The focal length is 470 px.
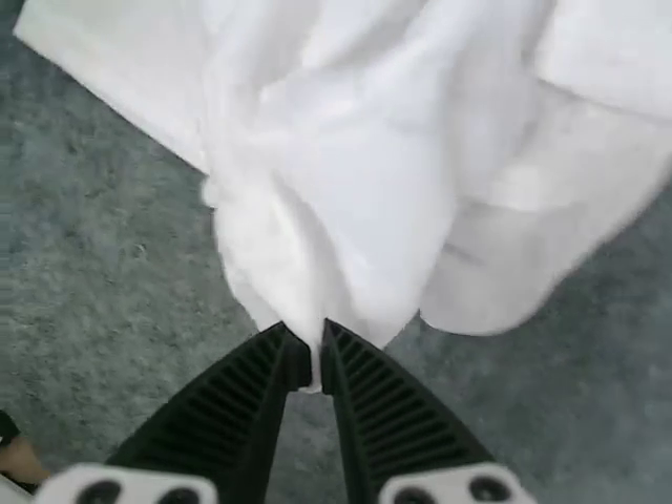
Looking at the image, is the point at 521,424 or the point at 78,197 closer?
the point at 78,197

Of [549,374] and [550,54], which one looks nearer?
[550,54]

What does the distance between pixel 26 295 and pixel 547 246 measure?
0.228 meters

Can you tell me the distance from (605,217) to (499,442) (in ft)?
0.440

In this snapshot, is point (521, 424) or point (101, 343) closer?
point (101, 343)

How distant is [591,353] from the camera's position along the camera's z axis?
0.237 metres

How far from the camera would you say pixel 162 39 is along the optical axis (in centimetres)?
17.4

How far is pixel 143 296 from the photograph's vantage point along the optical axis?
0.703 feet

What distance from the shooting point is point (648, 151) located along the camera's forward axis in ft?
0.609

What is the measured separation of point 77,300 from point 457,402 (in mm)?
189

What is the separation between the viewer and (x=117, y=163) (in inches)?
7.51

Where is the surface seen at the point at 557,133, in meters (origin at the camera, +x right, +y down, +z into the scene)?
(0.081, -0.046, 0.183)

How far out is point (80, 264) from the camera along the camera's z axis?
207 mm

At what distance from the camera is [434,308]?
0.718 ft

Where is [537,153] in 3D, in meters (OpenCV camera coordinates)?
(0.074, -0.038, 0.184)

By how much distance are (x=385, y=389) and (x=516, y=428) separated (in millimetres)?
184

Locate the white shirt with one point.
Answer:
(347,177)

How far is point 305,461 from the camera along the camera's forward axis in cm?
25.8
